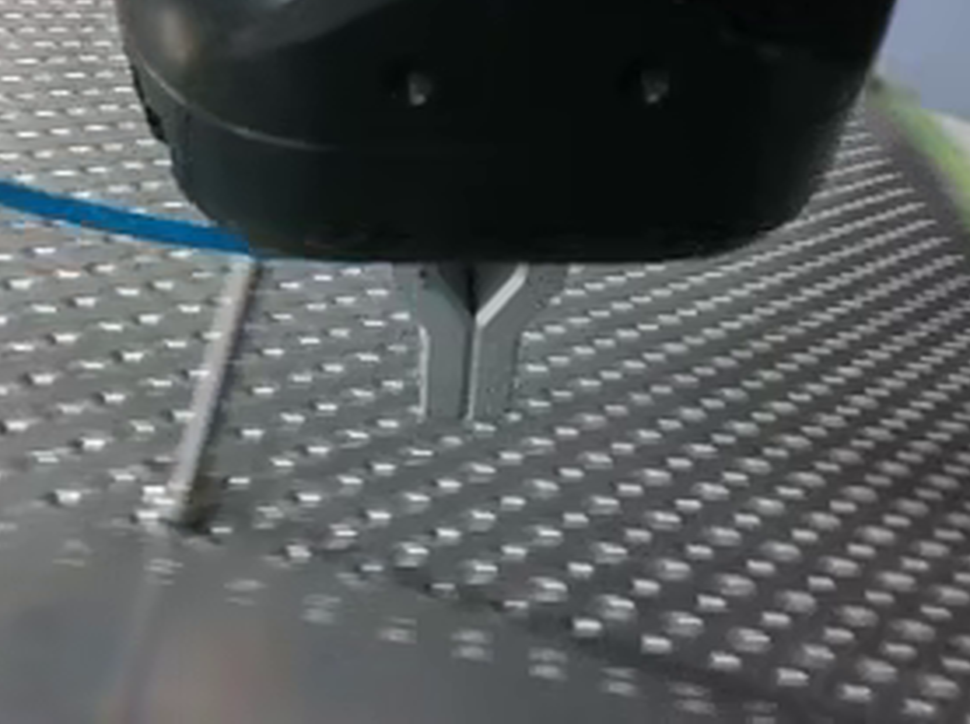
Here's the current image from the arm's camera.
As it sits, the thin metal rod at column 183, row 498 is 74 mm tall.
